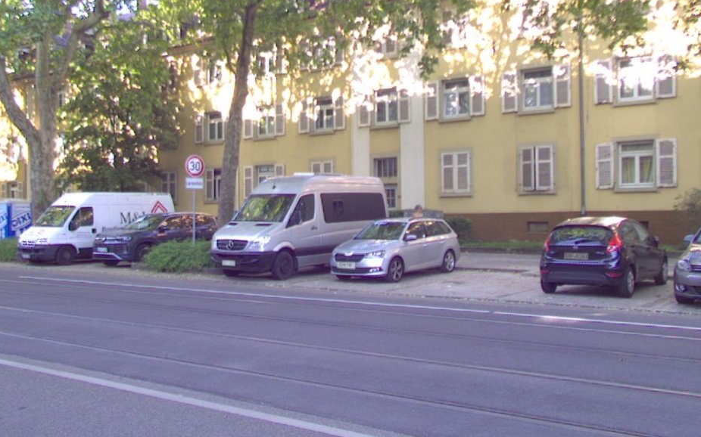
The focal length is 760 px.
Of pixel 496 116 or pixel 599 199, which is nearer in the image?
pixel 599 199

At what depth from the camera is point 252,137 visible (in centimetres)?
3673

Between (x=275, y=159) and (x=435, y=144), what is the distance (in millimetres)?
8645

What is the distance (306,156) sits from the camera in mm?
34817

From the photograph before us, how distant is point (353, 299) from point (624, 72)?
17.1 meters

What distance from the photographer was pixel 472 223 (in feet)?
95.5

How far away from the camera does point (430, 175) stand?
3118 cm

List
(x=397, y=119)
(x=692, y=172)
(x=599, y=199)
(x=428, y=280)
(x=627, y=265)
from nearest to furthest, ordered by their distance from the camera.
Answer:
(x=627, y=265) < (x=428, y=280) < (x=692, y=172) < (x=599, y=199) < (x=397, y=119)

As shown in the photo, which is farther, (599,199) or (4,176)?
(4,176)

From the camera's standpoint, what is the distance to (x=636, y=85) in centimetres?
2678

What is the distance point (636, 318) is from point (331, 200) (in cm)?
1005

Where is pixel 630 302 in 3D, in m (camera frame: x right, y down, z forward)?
(5.01, 1.44, 13.94)

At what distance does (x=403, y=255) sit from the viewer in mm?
17946

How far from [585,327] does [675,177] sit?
18.0 meters

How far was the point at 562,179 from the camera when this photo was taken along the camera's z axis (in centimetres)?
2806

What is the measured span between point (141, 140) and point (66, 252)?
60.1 feet

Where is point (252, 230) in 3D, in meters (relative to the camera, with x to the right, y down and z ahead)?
(-2.40, 0.28, 18.29)

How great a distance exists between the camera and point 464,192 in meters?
30.3

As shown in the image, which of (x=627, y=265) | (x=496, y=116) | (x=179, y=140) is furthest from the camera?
(x=179, y=140)

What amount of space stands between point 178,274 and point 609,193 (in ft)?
51.0

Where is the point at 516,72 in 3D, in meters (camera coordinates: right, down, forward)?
(6.26, -5.42, 29.00)

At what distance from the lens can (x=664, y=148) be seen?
26.0 m

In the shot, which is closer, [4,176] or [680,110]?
[680,110]
